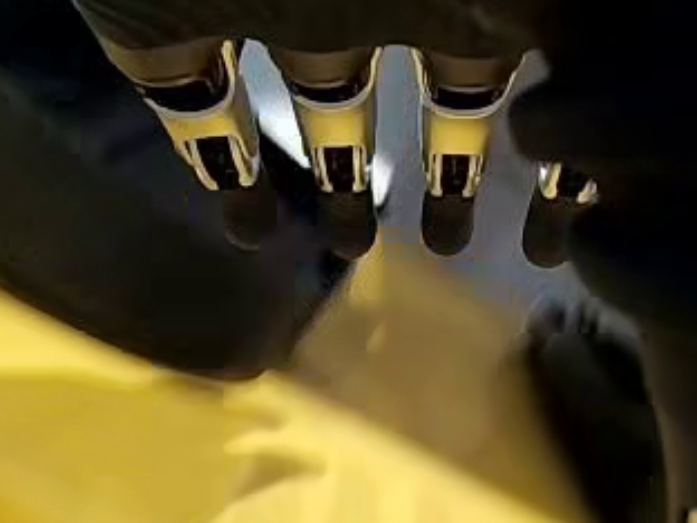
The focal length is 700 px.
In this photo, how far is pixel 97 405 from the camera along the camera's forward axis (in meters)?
0.166

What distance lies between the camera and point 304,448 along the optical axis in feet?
0.635

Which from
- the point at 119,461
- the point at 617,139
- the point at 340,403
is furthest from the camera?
the point at 340,403

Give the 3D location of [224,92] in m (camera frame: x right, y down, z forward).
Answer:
(-0.023, -0.031, 0.144)

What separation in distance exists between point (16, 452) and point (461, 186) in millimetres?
115

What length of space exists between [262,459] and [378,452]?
0.048m

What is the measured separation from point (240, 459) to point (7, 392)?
54 millimetres

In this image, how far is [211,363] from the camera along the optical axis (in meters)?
0.208

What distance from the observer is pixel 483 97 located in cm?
15.2

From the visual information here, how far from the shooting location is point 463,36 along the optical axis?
0.100m

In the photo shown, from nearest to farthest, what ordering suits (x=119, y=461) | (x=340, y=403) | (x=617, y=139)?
(x=617, y=139) < (x=119, y=461) < (x=340, y=403)

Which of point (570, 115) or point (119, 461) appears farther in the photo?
point (119, 461)

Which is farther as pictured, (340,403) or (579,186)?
(340,403)

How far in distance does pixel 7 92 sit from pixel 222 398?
9.3 centimetres

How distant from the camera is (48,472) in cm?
13.9

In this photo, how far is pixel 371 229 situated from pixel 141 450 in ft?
0.260

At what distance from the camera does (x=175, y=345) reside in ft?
0.655

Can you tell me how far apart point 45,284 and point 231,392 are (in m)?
0.057

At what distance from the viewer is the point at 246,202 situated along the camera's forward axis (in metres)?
0.165

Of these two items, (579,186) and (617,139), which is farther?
(579,186)

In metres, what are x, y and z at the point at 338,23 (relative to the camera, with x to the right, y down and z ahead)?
(-0.001, -0.028, 0.093)

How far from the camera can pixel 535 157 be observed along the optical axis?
0.069 meters

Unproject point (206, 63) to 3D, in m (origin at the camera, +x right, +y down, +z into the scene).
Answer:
(-0.024, -0.033, 0.131)
